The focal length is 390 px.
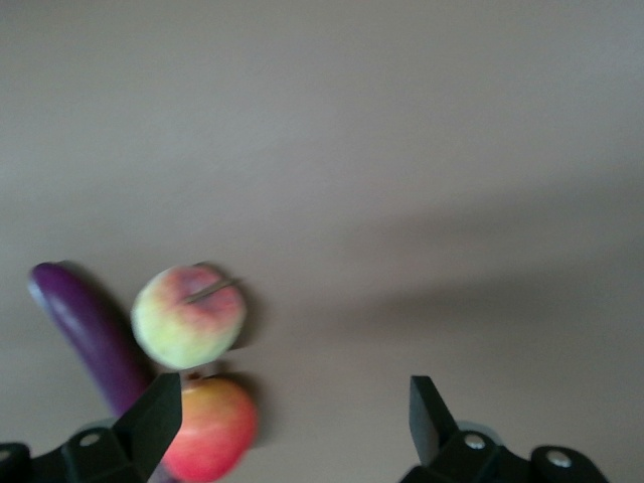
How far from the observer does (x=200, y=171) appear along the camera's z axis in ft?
1.073

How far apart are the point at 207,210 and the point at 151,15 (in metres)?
0.163

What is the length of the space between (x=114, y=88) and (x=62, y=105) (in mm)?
51

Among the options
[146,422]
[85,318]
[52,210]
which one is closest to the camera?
[146,422]

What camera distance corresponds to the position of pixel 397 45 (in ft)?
0.956

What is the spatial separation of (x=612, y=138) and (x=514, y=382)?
20.2 centimetres

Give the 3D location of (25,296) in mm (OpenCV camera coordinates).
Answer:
(-287, 51, 370)

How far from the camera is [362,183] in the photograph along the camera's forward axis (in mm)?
310

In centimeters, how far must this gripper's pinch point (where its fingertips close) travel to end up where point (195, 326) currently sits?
14.5

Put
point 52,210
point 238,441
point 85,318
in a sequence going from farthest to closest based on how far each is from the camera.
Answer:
point 52,210, point 85,318, point 238,441

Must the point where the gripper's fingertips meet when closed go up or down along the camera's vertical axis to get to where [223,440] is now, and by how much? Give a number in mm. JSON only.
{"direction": "down", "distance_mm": 94}

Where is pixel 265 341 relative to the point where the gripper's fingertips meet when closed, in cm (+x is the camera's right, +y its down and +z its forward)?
(-4.2, 2.7, 17.9)

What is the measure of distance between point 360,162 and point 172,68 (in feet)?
0.566

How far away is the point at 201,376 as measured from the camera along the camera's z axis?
35.1 centimetres

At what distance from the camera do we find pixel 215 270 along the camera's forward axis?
339mm

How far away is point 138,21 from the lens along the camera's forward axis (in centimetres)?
31.5

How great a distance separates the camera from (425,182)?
0.996 feet

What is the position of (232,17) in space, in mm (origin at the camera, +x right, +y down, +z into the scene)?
(-72, -178, 304)

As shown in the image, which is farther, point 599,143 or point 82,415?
point 82,415

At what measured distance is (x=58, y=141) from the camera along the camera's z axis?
0.340 metres

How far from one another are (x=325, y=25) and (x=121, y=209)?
0.231 m

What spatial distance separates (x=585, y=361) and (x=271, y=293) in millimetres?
260

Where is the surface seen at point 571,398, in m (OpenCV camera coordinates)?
(0.200, 0.127, 0.313)

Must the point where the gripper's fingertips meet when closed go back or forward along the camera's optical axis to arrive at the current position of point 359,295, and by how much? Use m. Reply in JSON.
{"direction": "forward", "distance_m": 0.161}

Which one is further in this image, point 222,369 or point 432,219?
point 222,369

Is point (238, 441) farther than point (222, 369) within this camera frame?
No

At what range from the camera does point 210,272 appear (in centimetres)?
33.8
